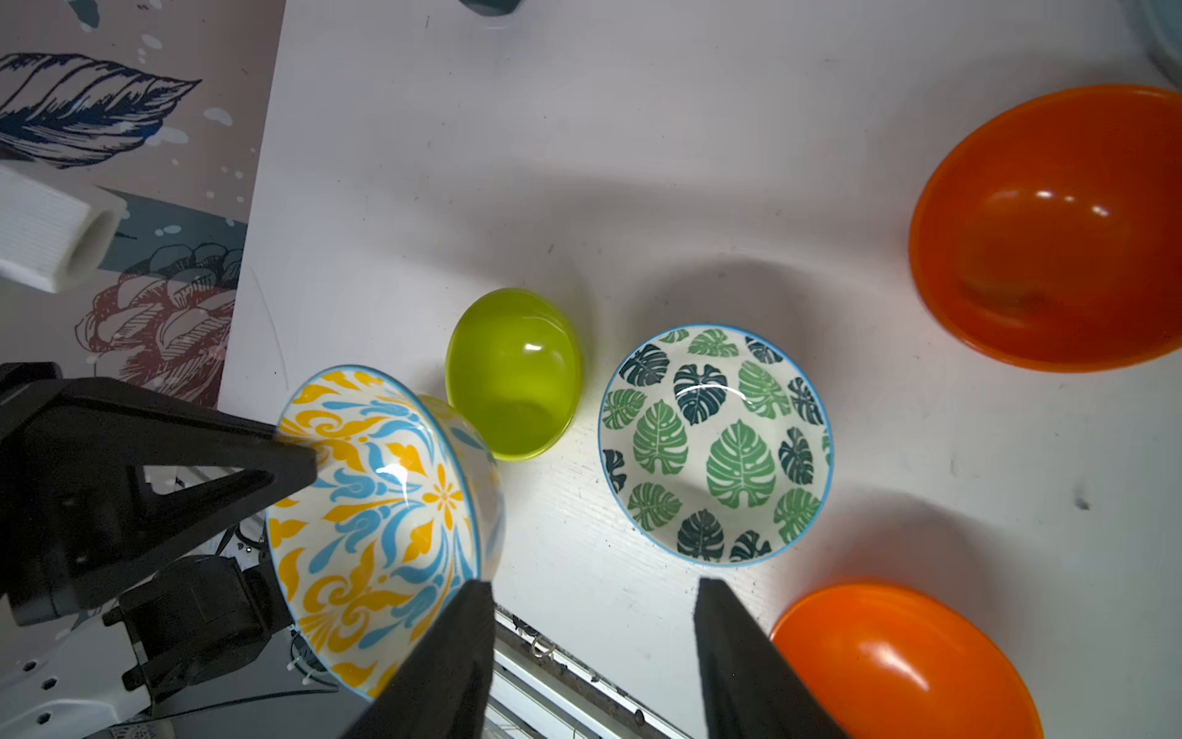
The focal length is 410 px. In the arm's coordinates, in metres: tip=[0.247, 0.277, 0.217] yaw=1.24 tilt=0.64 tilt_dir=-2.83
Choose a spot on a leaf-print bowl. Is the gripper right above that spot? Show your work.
Leaf-print bowl: pixel (715, 441)
Going straight down, the gripper lands at: (708, 464)
Error right in the image ≈ 0.004 m
Error up in the image ≈ 0.013 m
Image right, in the arm's axes = (cos(yaw), sin(yaw)) = (cos(1.24), sin(1.24)) = (0.325, 0.946)
Image up, in the arm's axes = (-sin(yaw), cos(yaw)) = (-0.946, 0.325)
Move = error right · image right + error up · image up = 0.004 · (0.325, 0.946) + 0.013 · (-0.946, 0.325) = (-0.011, 0.008) m
Target = tip + move = (0.247, 0.277) + (-0.011, 0.008) = (0.236, 0.285) m
Length of the move = √((-0.011)² + 0.008²) = 0.014 m
Lined up (within 0.02 m)? 0.014 < 0.02, so yes
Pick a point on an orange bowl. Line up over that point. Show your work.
Orange bowl: pixel (1048, 229)
Going straight down, the gripper lands at: (708, 464)
Error right in the image ≈ 0.167 m
Error up in the image ≈ 0.122 m
Image right, in the arm's axes = (cos(yaw), sin(yaw)) = (cos(1.24), sin(1.24)) = (0.325, 0.946)
Image up, in the arm's axes = (-sin(yaw), cos(yaw)) = (-0.946, 0.325)
Move = error right · image right + error up · image up = 0.167 · (0.325, 0.946) + 0.122 · (-0.946, 0.325) = (-0.061, 0.198) m
Target = tip + move = (0.247, 0.277) + (-0.061, 0.198) = (0.186, 0.475) m
Length of the move = √((-0.061)² + 0.198²) = 0.207 m
Lined up already (within 0.02 m)? 0.207 ≥ 0.02, so no
